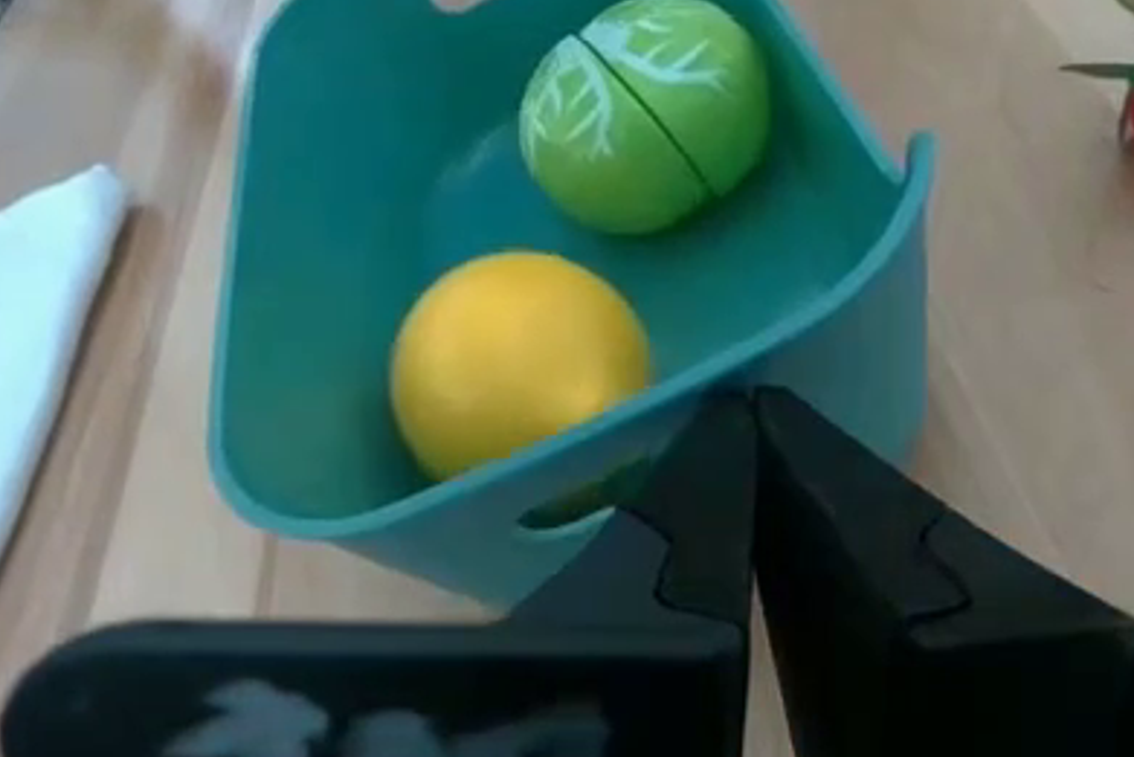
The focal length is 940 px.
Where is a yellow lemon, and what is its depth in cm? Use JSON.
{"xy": [523, 346], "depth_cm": 14.2}
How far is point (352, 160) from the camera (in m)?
0.212
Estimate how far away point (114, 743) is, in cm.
3.5
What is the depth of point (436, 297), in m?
0.154
